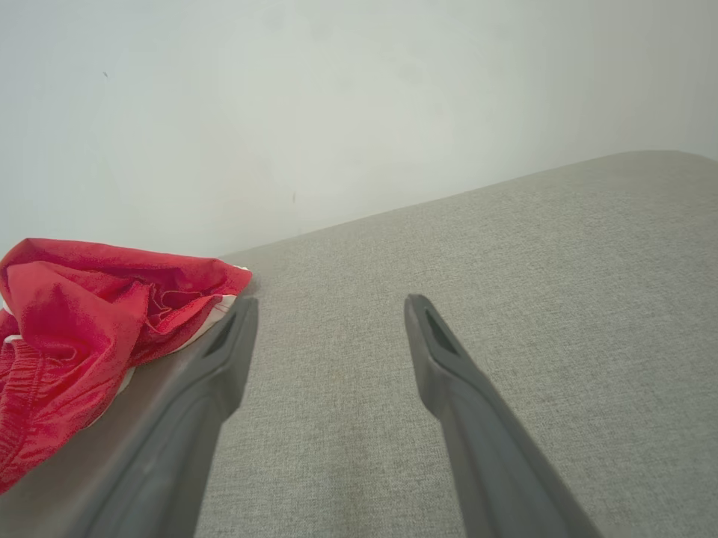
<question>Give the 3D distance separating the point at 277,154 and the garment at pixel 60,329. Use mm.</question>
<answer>Around 389 millimetres.</answer>
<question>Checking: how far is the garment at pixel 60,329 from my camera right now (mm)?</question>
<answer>Around 236 millimetres.</answer>
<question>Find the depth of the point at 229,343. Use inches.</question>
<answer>Around 3.5 inches.</answer>
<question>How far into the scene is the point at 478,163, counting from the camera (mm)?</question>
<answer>Around 558 millimetres.</answer>
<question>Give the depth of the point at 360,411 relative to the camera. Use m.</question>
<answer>Around 0.200 metres.</answer>
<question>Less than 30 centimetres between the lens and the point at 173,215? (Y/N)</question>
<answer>N.</answer>
